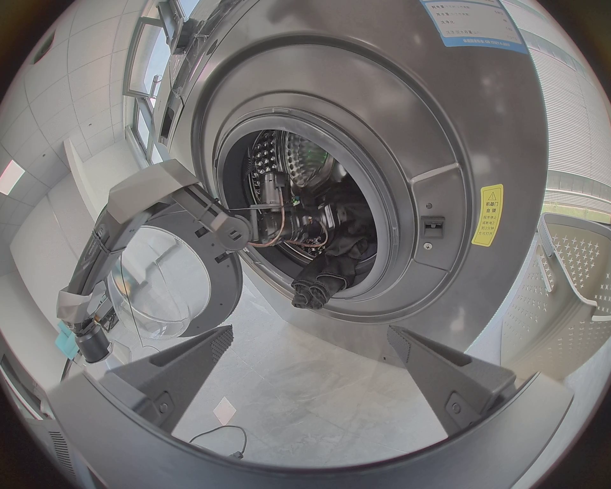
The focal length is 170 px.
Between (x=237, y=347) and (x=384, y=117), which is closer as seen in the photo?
(x=384, y=117)

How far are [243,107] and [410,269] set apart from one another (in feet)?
0.878

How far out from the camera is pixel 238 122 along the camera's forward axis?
0.542 ft

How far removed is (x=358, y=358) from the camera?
0.441 meters

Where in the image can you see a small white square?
[224, 410]

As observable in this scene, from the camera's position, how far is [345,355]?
0.467m

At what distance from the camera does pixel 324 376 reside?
43.1 cm

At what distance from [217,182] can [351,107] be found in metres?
0.261

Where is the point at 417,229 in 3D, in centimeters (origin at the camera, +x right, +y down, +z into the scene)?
(10.5, -1.4, 13.8)

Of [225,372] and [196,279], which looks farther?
[225,372]

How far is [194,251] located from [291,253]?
0.771 feet

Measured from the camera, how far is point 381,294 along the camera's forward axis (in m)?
0.223

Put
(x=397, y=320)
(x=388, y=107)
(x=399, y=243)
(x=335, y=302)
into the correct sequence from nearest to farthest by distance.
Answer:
(x=388, y=107), (x=399, y=243), (x=397, y=320), (x=335, y=302)

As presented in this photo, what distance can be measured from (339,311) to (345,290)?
0.082 meters

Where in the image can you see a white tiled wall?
(51, 140)

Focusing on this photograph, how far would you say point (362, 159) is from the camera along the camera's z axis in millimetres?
129

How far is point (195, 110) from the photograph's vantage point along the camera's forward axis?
179 mm

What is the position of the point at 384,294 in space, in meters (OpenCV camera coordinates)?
(0.114, 0.074, 0.220)

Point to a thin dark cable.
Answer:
(245, 439)

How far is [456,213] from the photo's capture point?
0.104 m
